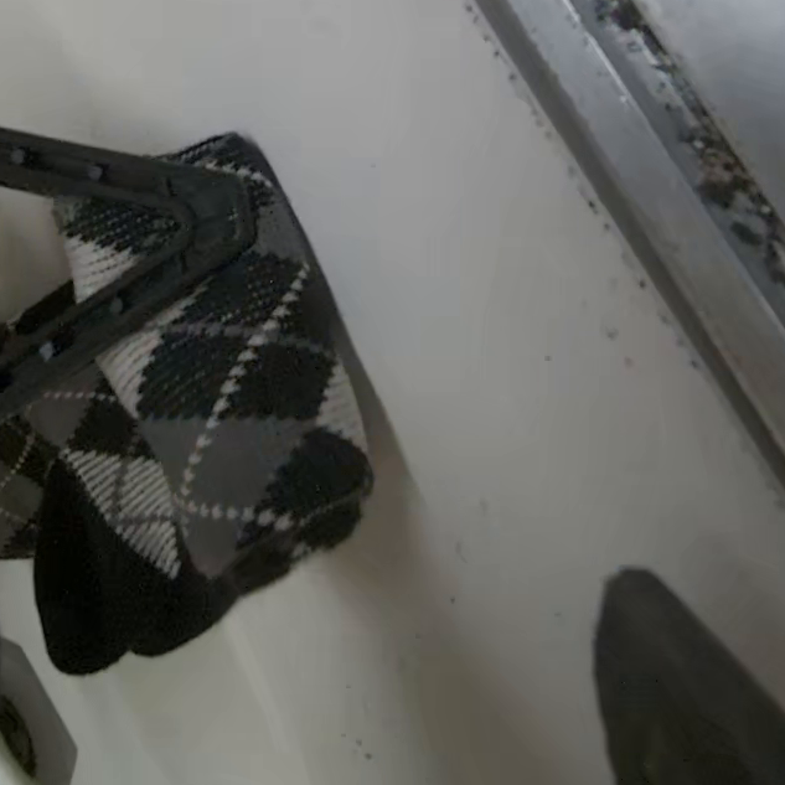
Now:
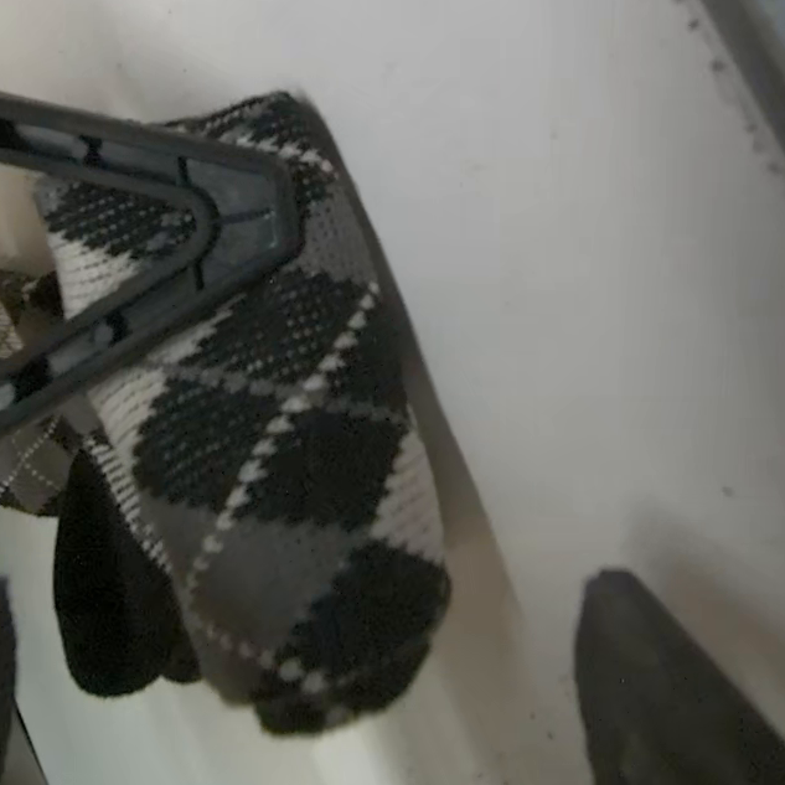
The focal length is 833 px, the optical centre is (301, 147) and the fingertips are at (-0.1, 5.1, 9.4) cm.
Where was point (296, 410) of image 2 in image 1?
[258, 344]
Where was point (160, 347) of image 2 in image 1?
[155, 316]
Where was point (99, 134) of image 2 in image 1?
[108, 161]
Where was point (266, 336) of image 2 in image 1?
[233, 297]
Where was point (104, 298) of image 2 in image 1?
[112, 282]
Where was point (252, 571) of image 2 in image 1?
[234, 453]
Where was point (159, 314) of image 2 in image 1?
[155, 290]
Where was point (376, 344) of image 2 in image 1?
[311, 304]
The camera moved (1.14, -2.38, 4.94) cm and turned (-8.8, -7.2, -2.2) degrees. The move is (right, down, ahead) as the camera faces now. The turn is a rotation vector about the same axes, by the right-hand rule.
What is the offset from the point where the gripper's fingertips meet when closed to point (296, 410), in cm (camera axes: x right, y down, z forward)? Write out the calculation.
In image 1: (258, 344)
Lens distortion: small
With the camera's turn undone = (258, 344) rotated by (8.8, 7.2, 2.2) degrees = (358, 213)
Shift in y = 213 - 410 = -197 px
Pixels from centre = 213 - 147 = 66 px
Depth = (focal length * move down - pixels from centre * move ahead) / shift = (833 * (-2.38) - 66 * 4.94) / (-197) = (-1982.54 - 326.04) / (-197) = -2308.58 / (-197) = 11.7 cm
Right of the camera: about -0.1 cm
Down from the camera: about 3.5 cm
Offset = (right, down, depth) - fingertips = (-0.1, 3.5, 11.7) - (-0.1, 5.1, 9.4) = (0.0, -1.6, 2.3) cm
Would the fingertips close on that exact spot? no
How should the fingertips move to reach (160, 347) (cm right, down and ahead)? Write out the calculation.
In image 1: (155, 316)
Lens distortion: small
With the camera's turn undone = (155, 316) rotated by (8.8, 7.2, 2.2) degrees = (259, 181)
Shift in y = 181 - 347 = -166 px
Pixels from centre = 181 - 147 = 34 px
Depth = (focal length * move down - pixels from centre * move ahead) / shift = (833 * (-2.38) - 34 * 4.94) / (-166) = (-1982.54 - 167.96) / (-166) = -2150.5 / (-166) = 13.0 cm
Right of the camera: about -2.2 cm
Down from the camera: about 2.9 cm
Offset = (right, down, depth) - fingertips = (-2.2, 2.9, 13.0) - (-0.1, 5.1, 9.4) = (-2.1, -2.2, 3.6) cm
Would the fingertips close on that exact spot? no
